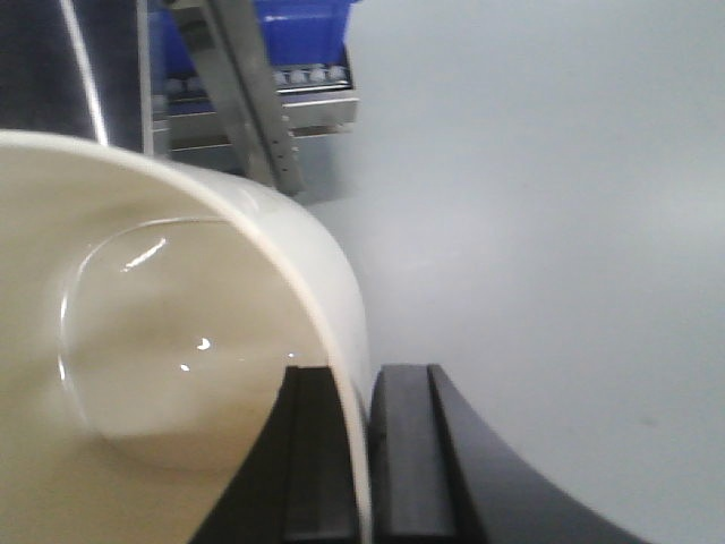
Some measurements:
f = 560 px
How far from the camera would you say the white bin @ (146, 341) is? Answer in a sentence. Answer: The distance between the lens and the white bin @ (146, 341) is 18.2 cm.
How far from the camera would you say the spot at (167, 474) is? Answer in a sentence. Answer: The distance between the lens and the spot at (167, 474) is 17.8 cm.
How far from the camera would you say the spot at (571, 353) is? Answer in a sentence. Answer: The distance between the lens and the spot at (571, 353) is 109.5 cm.
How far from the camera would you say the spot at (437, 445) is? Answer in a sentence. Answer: The distance between the lens and the spot at (437, 445) is 9.0 cm.
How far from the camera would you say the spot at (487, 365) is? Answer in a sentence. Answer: The distance between the lens and the spot at (487, 365) is 108.0 cm.
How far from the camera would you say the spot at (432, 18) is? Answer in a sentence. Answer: The distance between the lens and the spot at (432, 18) is 140.0 cm.
